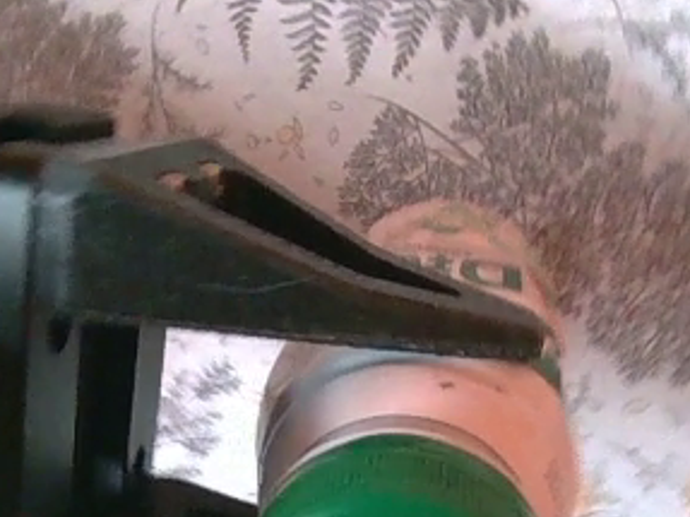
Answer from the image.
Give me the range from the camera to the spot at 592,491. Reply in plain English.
From the viewpoint of this photo, the spot at 592,491 is 29.4 cm away.
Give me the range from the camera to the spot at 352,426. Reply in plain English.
From the viewpoint of this photo, the spot at 352,426 is 12.7 cm away.
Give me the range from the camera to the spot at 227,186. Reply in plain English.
From the viewpoint of this photo, the spot at 227,186 is 17.1 cm away.
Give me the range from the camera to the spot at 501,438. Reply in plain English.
From the viewpoint of this photo, the spot at 501,438 is 13.1 cm away.
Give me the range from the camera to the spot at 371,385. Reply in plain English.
From the viewpoint of this photo, the spot at 371,385 is 13.9 cm away.
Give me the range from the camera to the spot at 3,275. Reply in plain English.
From the viewpoint of this photo, the spot at 3,275 is 13.1 cm away.
